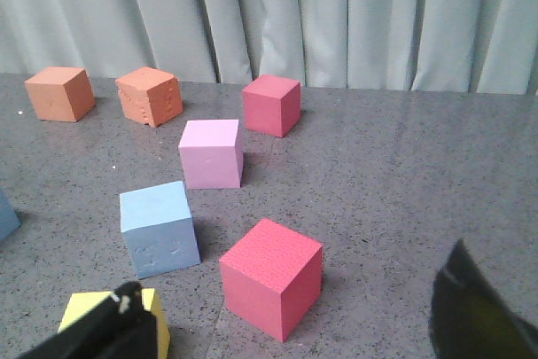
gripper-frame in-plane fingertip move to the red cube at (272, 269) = left: 0.011 m / down: 0.103 m
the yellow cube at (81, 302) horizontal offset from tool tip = left: 0.146 m
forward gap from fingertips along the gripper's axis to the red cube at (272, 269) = 0.194 m
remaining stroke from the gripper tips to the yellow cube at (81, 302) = 0.167 m
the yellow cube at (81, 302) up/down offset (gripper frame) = down: 0.115 m
